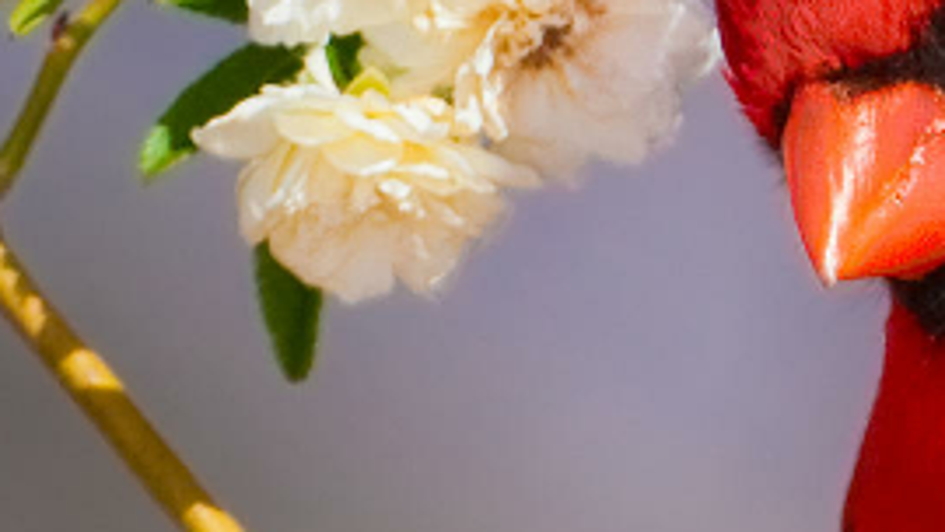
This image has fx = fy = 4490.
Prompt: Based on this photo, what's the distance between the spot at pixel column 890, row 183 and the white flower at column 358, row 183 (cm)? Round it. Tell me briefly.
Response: It comes to 4 cm.

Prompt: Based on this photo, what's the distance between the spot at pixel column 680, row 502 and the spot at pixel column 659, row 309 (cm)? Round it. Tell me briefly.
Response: It comes to 2 cm.

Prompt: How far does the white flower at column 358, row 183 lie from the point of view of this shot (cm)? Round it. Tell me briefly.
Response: About 34 cm from the camera.

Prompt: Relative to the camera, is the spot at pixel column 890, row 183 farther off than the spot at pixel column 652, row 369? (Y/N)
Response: N

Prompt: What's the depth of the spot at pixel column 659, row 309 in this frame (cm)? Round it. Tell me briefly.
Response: Roughly 45 cm.

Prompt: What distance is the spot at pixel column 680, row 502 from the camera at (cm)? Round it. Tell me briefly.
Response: Depth: 45 cm.

